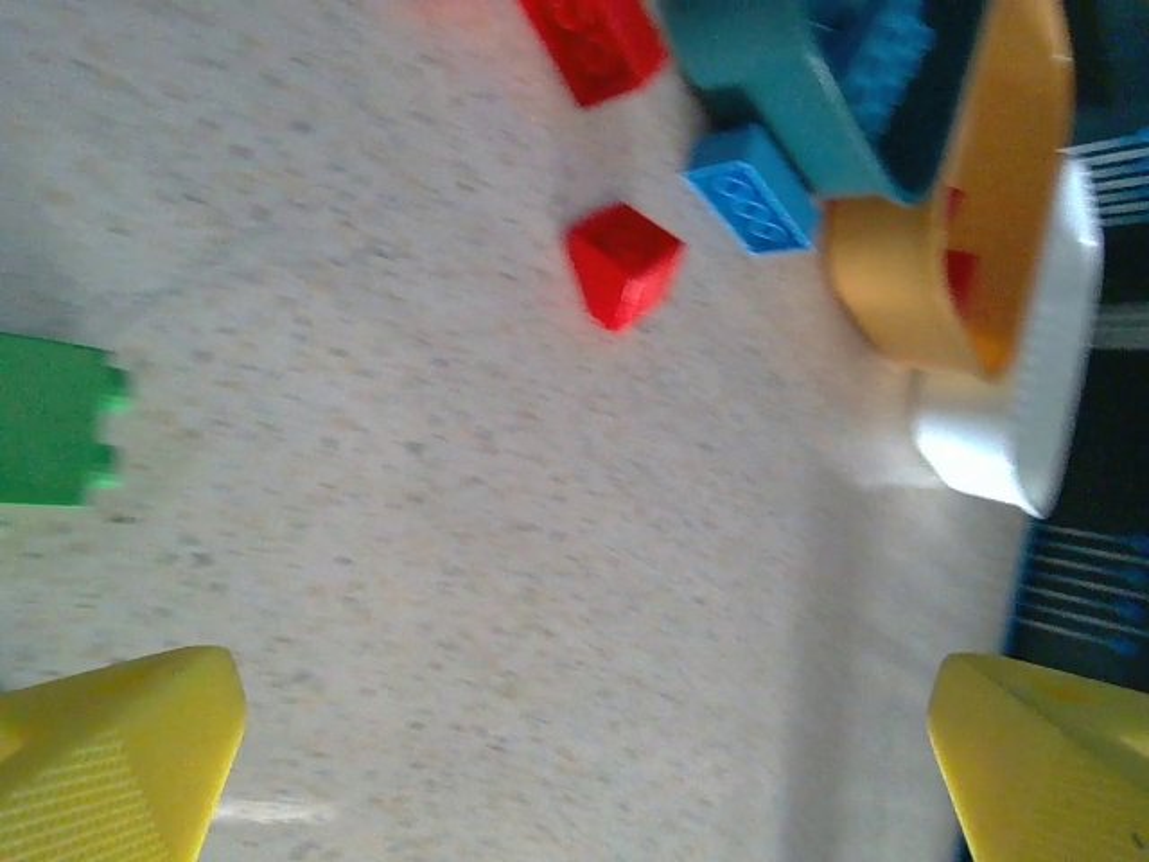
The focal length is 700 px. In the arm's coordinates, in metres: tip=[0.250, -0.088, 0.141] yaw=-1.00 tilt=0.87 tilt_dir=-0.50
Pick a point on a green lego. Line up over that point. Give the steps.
Green lego: pixel (58, 387)
Where the gripper would land: (233, 525)
Offset right in the image ≈ -0.041 m
Offset up in the image ≈ 0.040 m
Image right, in the arm's axes = (cos(yaw), sin(yaw)) = (cos(-1.00), sin(-1.00)) = (0.540, -0.841)
Image up, in the arm's axes = (-sin(yaw), cos(yaw)) = (0.841, 0.540)
Move = offset right × image right + offset up × image up = -0.041 × (0.540, -0.841) + 0.040 × (0.841, 0.540) = (0.011, 0.056) m
Goal = tip + move = (0.250, -0.088) + (0.011, 0.056) = (0.261, -0.032) m
Length of the move = √(0.011² + 0.056²) = 0.057 m
Already lined up (within 0.02 m)? 0.057 ≥ 0.02, so no
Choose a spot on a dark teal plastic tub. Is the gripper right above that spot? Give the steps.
Dark teal plastic tub: pixel (751, 54)
Where the gripper would land: (233, 525)
Offset right in the image ≈ 0.173 m
Offset up in the image ≈ 0.157 m
Image right, in the arm's axes = (cos(yaw), sin(yaw)) = (cos(-1.00), sin(-1.00)) = (0.540, -0.841)
Image up, in the arm's axes = (-sin(yaw), cos(yaw)) = (0.841, 0.540)
Move = offset right × image right + offset up × image up = 0.173 × (0.540, -0.841) + 0.157 × (0.841, 0.540) = (0.225, -0.061) m
Goal = tip + move = (0.250, -0.088) + (0.225, -0.061) = (0.475, -0.149) m
Length of the move = √(0.225² + (-0.061)²) = 0.233 m
Lined up (within 0.02 m)? 0.233 ≥ 0.02, so no
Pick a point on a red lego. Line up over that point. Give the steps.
Red lego: pixel (623, 259)
Where the gripper would land: (233, 525)
Offset right in the image ≈ 0.127 m
Offset up in the image ≈ 0.079 m
Image right, in the arm's axes = (cos(yaw), sin(yaw)) = (cos(-1.00), sin(-1.00)) = (0.540, -0.841)
Image up, in the arm's axes = (-sin(yaw), cos(yaw)) = (0.841, 0.540)
Move = offset right × image right + offset up × image up = 0.127 × (0.540, -0.841) + 0.079 × (0.841, 0.540) = (0.135, -0.064) m
Goal = tip + move = (0.250, -0.088) + (0.135, -0.064) = (0.385, -0.152) m
Length of the move = √(0.135² + (-0.064)²) = 0.149 m
Already lined up (within 0.02 m)? 0.149 ≥ 0.02, so no
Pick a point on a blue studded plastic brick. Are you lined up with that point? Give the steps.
Blue studded plastic brick: pixel (740, 171)
Where the gripper would land: (233, 525)
Offset right in the image ≈ 0.194 m
Offset up in the image ≈ 0.121 m
Image right, in the arm's axes = (cos(yaw), sin(yaw)) = (cos(-1.00), sin(-1.00)) = (0.540, -0.841)
Image up, in the arm's axes = (-sin(yaw), cos(yaw)) = (0.841, 0.540)
Move = offset right × image right + offset up × image up = 0.194 × (0.540, -0.841) + 0.121 × (0.841, 0.540) = (0.207, -0.098) m
Goal = tip + move = (0.250, -0.088) + (0.207, -0.098) = (0.457, -0.186) m
Length of the move = √(0.207² + (-0.098)²) = 0.229 m
Lined up (within 0.02 m)? 0.229 ≥ 0.02, so no
